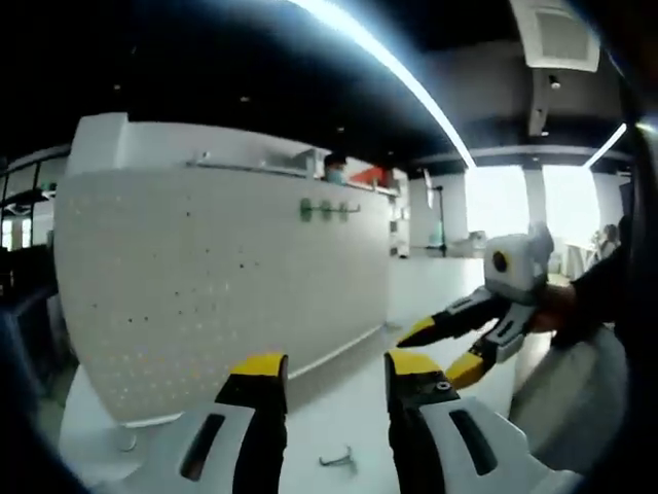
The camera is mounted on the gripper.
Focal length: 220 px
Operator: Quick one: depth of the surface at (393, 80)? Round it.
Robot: It's 84 in away.
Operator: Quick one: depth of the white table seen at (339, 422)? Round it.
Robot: It's 10 in away.
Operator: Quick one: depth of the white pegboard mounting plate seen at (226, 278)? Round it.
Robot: It's 11 in away.
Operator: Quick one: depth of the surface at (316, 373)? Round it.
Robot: It's 15 in away.
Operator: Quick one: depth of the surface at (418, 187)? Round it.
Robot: It's 186 in away.
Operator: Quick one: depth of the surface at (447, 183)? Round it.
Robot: It's 180 in away.
